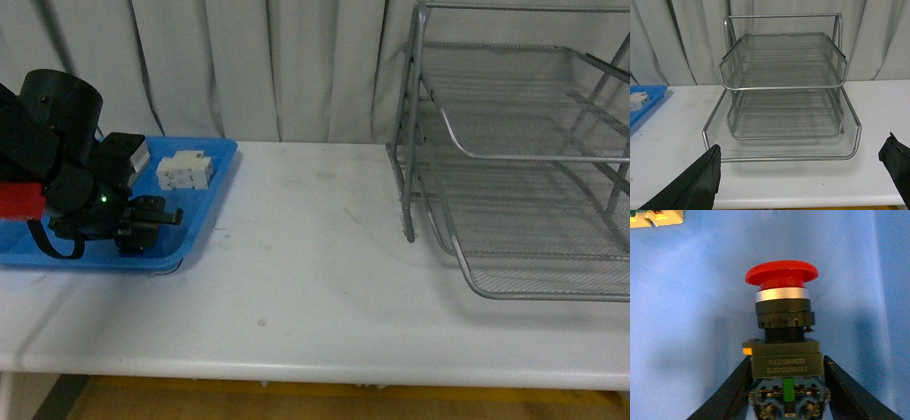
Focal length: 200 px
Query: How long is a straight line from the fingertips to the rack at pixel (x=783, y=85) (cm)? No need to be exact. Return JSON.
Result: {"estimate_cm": 30}
